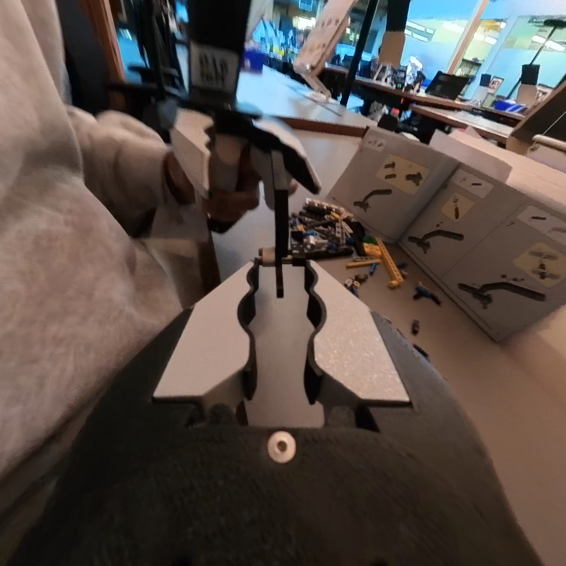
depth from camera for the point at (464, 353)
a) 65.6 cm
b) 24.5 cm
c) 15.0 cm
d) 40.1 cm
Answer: b
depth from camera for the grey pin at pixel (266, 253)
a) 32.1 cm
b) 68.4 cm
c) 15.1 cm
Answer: c
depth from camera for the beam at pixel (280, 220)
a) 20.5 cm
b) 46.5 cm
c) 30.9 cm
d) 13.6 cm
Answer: d
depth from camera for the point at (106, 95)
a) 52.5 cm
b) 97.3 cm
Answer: b
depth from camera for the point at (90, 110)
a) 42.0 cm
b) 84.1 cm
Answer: b
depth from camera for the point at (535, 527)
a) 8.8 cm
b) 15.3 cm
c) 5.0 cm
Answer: b
